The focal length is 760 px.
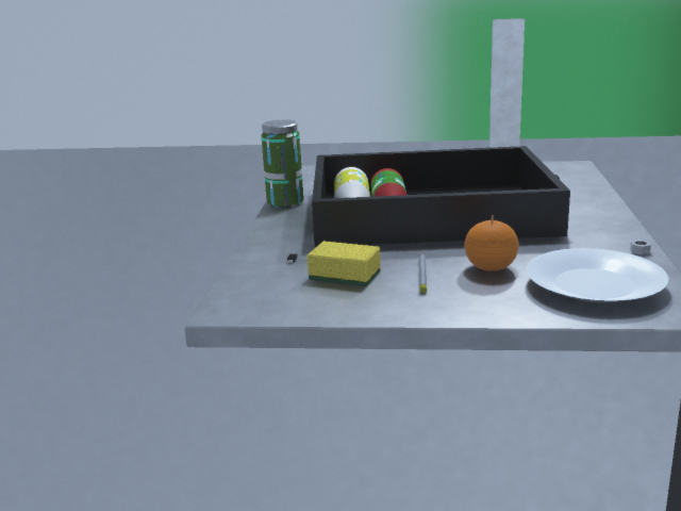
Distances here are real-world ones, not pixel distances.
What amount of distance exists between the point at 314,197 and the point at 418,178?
32.9 cm

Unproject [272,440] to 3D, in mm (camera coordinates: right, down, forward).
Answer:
(-206, 562, 2322)

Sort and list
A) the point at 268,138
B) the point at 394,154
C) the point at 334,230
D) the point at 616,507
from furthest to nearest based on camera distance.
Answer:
the point at 616,507
the point at 394,154
the point at 268,138
the point at 334,230

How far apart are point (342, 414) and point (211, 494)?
0.516 meters

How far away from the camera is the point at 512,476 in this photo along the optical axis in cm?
211.1

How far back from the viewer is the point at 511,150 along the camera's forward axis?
1447 millimetres

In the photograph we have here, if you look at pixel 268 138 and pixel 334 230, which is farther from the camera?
pixel 268 138

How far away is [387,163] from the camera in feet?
4.774

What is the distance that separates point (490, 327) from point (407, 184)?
59.1 centimetres

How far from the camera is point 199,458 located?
7.392 feet

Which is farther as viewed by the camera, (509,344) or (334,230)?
(334,230)

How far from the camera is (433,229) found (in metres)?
1.201

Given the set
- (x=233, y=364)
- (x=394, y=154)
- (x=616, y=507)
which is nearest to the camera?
(x=394, y=154)

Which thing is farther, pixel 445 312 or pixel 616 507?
pixel 616 507

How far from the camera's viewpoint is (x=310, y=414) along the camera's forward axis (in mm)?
2443

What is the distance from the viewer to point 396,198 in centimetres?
118.2

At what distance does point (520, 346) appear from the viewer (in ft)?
3.038

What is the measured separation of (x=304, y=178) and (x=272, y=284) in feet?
1.823

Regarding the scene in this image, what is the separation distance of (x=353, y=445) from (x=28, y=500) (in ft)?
3.033

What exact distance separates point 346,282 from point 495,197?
289 mm

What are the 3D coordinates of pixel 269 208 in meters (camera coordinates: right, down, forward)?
(-0.131, -0.088, 1.413)

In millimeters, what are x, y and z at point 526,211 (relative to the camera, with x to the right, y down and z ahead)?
(289, -69, 1190)

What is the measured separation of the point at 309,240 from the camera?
48.90 inches
